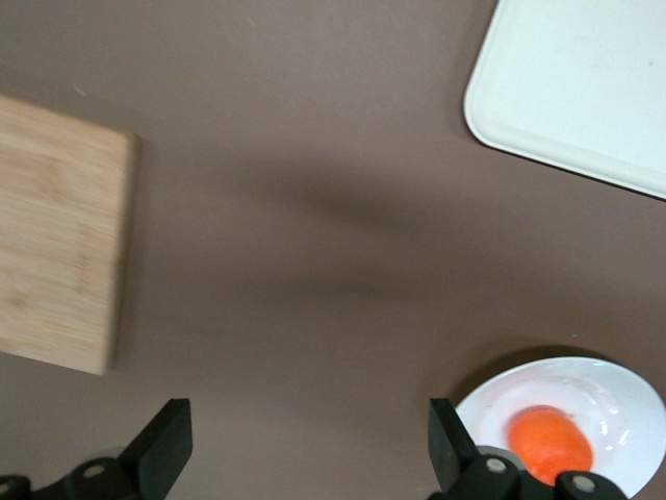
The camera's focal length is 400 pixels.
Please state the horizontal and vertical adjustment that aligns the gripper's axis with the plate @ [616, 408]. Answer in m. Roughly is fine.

Right: 0.30 metres, then down: 0.12 metres

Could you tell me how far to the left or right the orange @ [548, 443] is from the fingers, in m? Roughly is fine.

Right: 0.21 metres

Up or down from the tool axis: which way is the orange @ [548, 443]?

Down

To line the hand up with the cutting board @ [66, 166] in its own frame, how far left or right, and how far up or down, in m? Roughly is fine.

Left: 0.21 metres, then up: 0.12 metres

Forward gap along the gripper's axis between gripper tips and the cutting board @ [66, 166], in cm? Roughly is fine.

~17 centimetres

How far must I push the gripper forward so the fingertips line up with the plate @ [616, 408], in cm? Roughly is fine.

~24 centimetres

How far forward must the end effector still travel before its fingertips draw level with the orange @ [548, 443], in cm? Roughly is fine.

~21 centimetres

